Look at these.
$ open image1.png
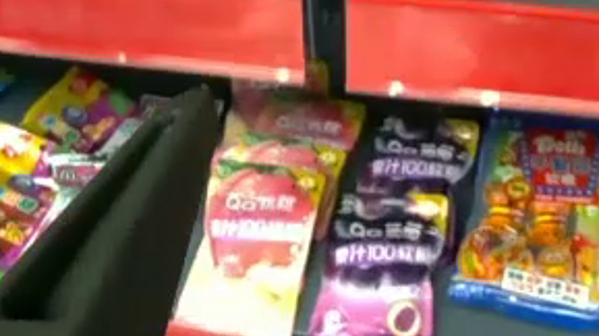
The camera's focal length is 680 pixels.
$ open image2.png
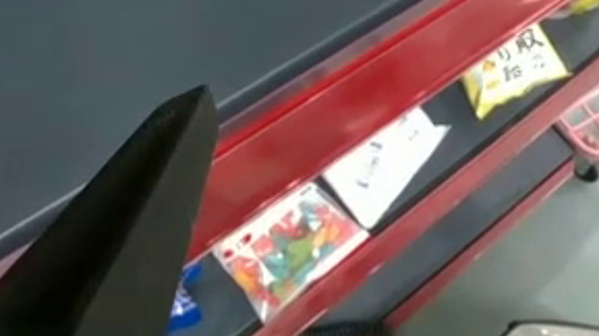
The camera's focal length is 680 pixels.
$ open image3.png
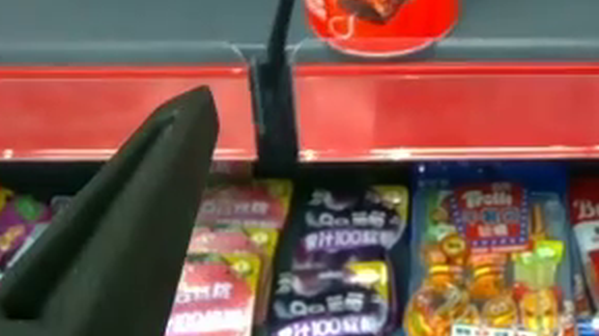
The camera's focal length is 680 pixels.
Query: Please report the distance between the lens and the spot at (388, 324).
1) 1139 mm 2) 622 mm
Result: 2
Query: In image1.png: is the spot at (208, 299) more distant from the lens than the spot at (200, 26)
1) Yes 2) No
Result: 1
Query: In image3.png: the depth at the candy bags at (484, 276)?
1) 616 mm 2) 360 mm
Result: 1
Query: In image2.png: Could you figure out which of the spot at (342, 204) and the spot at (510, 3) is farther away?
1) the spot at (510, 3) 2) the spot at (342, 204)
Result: 2
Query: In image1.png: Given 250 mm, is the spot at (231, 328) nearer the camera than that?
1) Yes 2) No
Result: 2
